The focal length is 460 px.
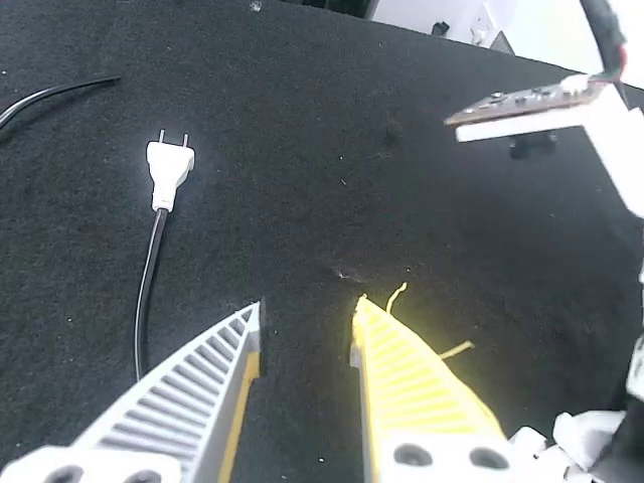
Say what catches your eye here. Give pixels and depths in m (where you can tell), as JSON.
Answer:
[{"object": "black cord", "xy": [168, 171]}, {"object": "black table", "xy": [403, 201], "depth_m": 0.274}]

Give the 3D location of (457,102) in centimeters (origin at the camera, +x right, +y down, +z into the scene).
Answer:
(11.3, -10.3, 35.3)

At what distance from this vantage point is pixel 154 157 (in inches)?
9.23

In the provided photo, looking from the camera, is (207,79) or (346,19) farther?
(346,19)

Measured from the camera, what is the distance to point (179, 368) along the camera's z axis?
0.099 m

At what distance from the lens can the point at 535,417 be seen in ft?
0.688

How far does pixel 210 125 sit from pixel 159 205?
7.5cm

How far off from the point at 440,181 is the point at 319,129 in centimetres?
8.5

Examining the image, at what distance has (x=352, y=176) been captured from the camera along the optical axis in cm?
27.7

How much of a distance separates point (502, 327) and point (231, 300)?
13.8cm

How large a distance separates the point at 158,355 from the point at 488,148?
0.851ft

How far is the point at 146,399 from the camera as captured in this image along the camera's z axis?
0.088 metres

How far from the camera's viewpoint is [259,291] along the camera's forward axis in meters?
0.215

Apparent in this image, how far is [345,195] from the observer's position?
266 mm

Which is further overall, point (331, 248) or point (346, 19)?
point (346, 19)

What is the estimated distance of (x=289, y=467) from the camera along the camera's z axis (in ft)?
0.570

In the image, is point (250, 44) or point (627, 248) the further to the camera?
point (250, 44)

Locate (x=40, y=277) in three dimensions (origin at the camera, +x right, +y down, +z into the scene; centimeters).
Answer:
(-11.4, 1.8, 19.5)
